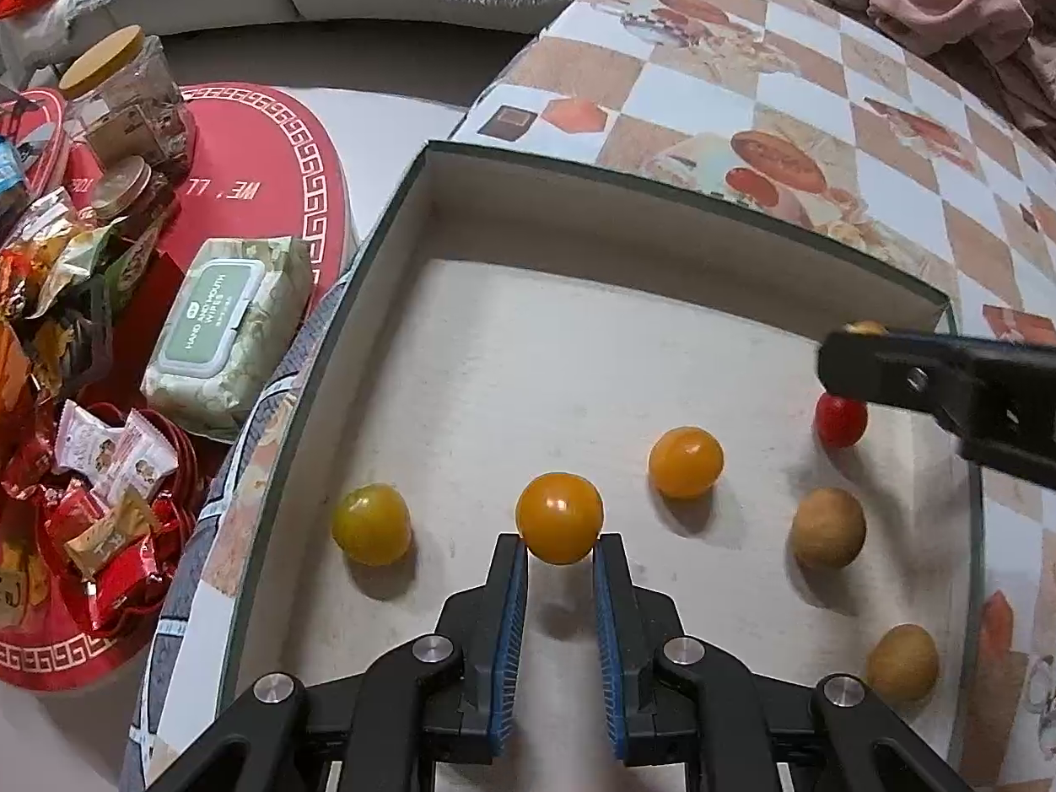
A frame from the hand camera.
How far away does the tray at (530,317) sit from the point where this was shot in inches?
From where the picture was taken, the tray at (530,317) is about 6.8 in away.

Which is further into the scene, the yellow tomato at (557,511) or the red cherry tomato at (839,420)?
Between the yellow tomato at (557,511) and the red cherry tomato at (839,420), the greater distance from the camera belongs to the red cherry tomato.

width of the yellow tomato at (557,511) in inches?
In reality, the yellow tomato at (557,511) is 0.8 in wide.

